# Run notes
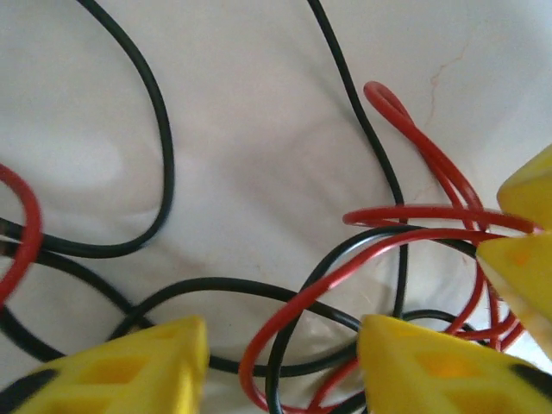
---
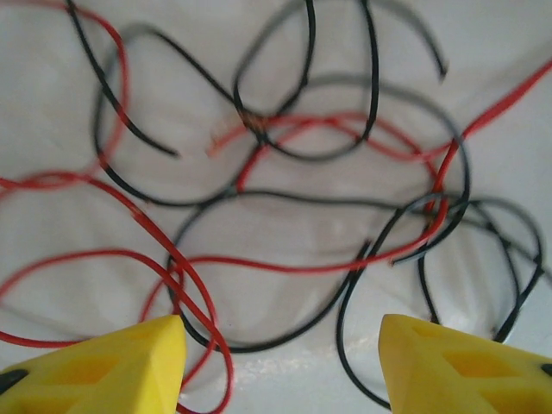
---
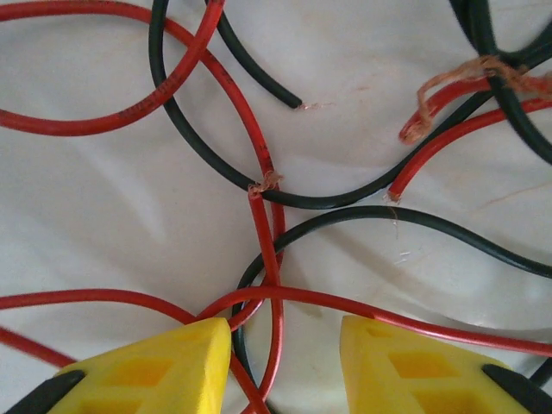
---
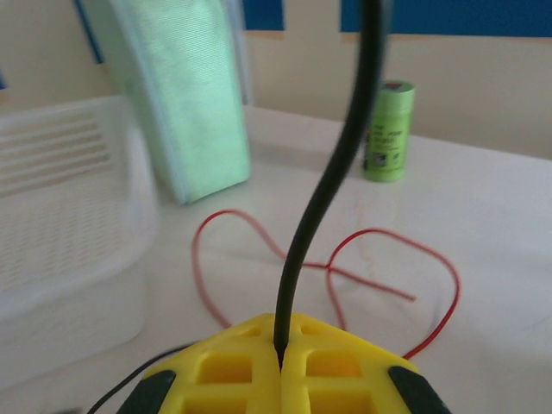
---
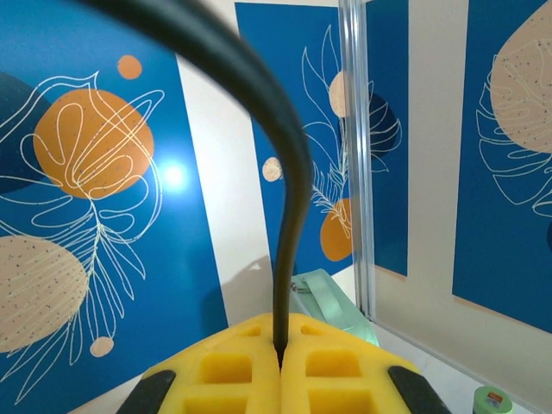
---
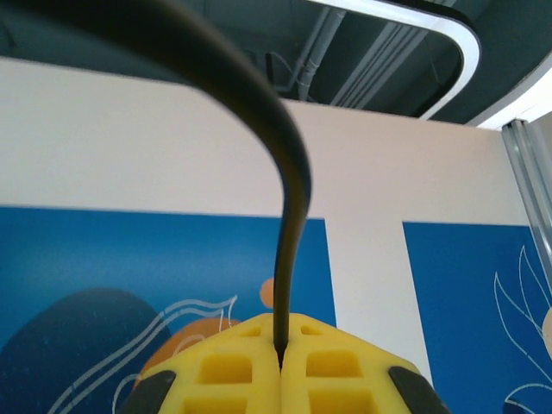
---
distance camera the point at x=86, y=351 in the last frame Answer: 0.329 m
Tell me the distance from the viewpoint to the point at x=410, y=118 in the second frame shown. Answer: 0.168 m
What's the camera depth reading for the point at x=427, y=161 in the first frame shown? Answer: 0.134 m
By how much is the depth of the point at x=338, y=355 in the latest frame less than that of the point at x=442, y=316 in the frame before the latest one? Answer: 0.694 m
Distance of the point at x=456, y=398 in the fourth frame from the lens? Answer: 0.204 m
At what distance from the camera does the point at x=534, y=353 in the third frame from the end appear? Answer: 0.222 m
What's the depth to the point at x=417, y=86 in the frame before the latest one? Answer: 0.673 m
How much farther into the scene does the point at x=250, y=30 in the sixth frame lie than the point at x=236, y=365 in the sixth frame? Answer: 1.799 m
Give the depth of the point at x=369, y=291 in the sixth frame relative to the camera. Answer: 0.442 m
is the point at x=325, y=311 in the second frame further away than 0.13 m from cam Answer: yep
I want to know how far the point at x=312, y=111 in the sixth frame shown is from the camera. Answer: 0.520 m
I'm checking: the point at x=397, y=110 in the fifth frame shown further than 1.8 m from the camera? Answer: nope
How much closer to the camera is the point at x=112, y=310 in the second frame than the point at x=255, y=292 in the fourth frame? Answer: 0.122 m
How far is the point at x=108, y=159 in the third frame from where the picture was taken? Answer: 0.091 m
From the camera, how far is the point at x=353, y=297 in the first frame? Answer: 0.116 m
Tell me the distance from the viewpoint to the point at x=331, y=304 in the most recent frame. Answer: 0.420 m
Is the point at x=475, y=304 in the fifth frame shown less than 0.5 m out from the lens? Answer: nope
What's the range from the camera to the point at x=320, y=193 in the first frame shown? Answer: 0.115 m
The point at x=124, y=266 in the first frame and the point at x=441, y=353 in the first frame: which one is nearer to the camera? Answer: the point at x=441, y=353 in the first frame
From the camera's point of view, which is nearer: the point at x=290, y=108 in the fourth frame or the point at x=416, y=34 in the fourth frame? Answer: the point at x=416, y=34 in the fourth frame
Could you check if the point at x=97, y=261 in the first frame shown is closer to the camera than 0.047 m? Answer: nope
